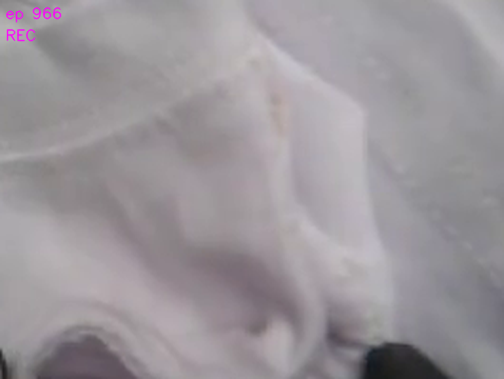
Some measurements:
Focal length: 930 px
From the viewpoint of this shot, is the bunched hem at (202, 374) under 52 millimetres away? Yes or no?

no

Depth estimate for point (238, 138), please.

Point (238, 138) appears at a camera distance of 120 millimetres.

